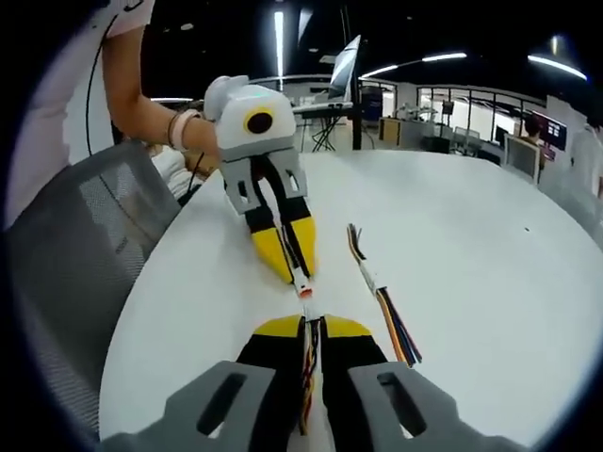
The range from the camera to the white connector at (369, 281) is 157 mm.
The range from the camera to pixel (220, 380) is 45 mm.
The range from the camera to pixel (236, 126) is 144 mm.
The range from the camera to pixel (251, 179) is 177 mm.
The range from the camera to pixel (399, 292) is 146 mm.
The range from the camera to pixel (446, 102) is 2891 mm.
